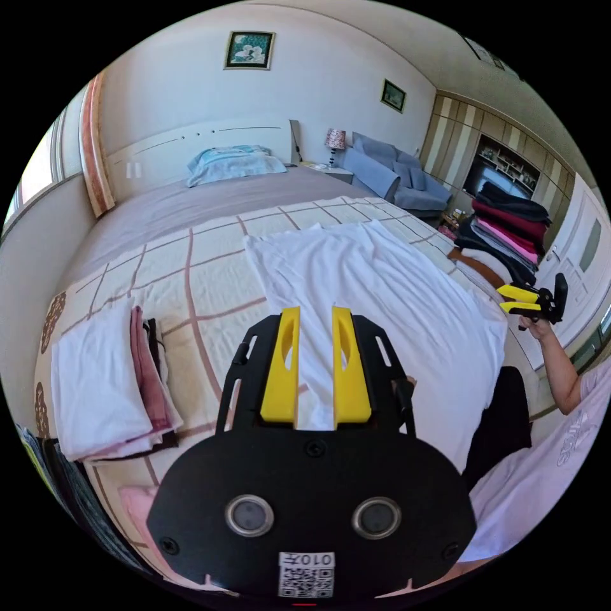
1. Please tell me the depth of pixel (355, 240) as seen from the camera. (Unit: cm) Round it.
Roughly 57 centimetres.
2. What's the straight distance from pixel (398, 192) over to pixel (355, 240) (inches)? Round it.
approx 72 inches
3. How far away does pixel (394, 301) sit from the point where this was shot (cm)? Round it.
The depth is 41 centimetres.
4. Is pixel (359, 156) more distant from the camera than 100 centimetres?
yes
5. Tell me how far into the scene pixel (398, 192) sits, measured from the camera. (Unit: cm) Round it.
I'd say 167 centimetres.
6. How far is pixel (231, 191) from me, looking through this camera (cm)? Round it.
85 centimetres.
